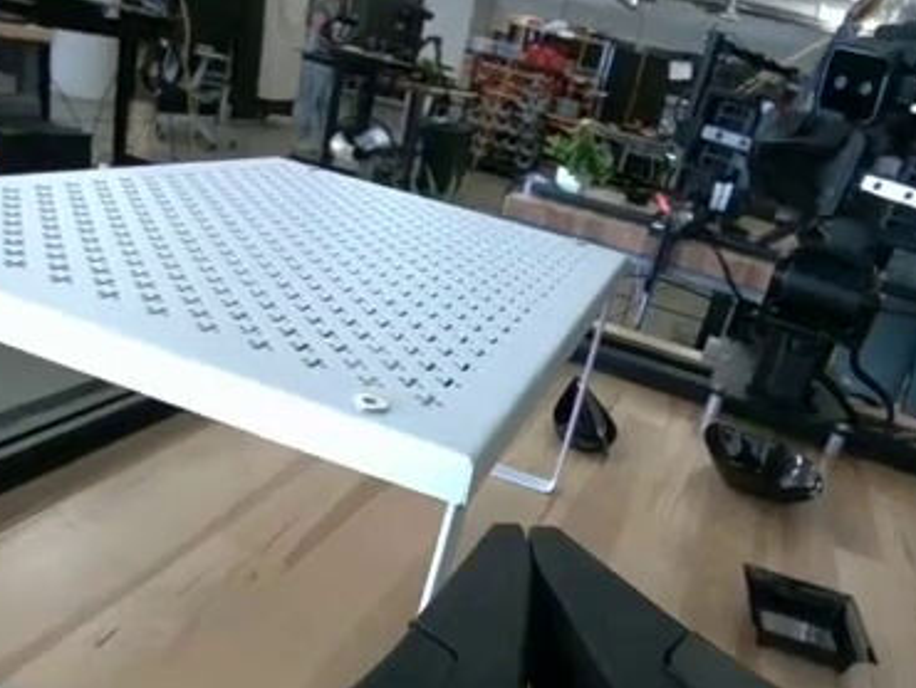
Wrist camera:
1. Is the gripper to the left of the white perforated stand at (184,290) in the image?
Nope.
